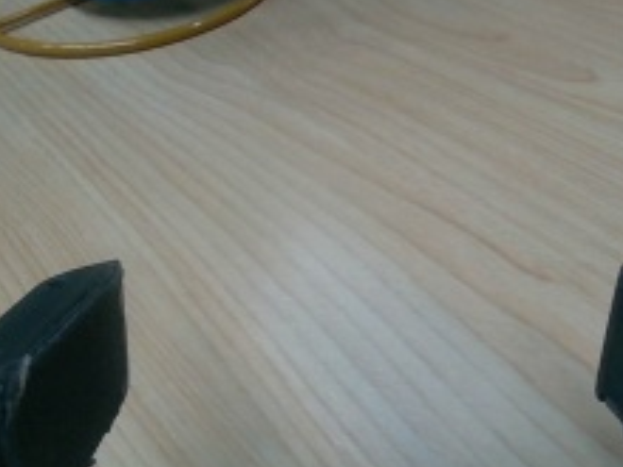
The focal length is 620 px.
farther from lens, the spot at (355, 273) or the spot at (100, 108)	the spot at (100, 108)
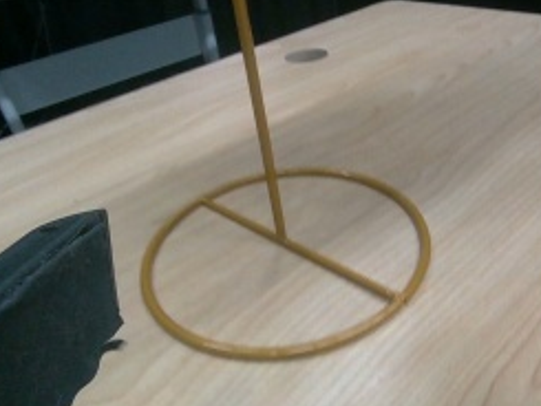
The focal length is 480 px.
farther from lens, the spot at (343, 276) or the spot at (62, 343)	the spot at (343, 276)
